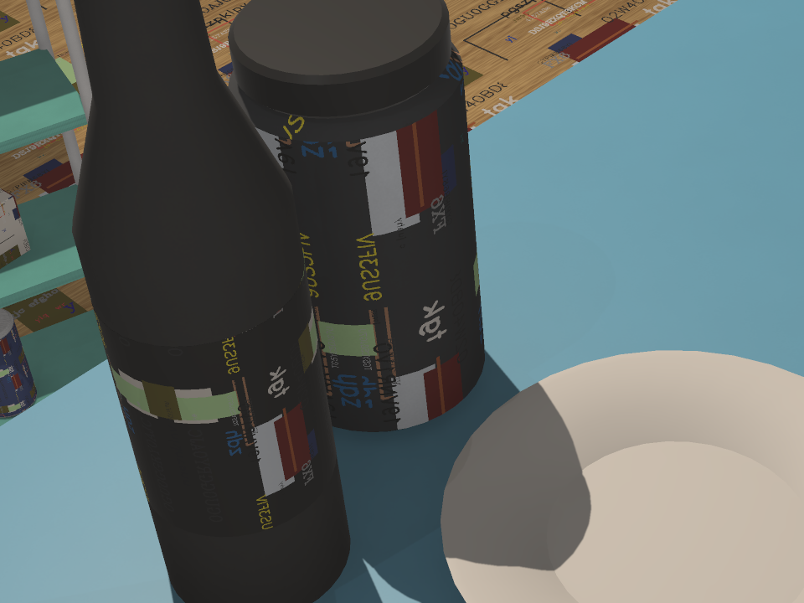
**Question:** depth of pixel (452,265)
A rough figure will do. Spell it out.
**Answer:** five hundred eighteen millimetres

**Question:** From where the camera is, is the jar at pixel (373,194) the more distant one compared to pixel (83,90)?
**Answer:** no

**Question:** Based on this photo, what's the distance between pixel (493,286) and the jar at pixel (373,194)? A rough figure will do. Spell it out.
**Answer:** one hundred thirty-seven millimetres

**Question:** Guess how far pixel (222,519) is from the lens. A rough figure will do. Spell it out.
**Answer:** four hundred sixty-six millimetres

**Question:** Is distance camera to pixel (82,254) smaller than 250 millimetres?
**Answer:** no

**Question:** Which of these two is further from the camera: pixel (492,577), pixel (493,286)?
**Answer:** pixel (493,286)

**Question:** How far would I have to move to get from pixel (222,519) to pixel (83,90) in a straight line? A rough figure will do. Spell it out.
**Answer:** one thousand two hundred fifty-nine millimetres

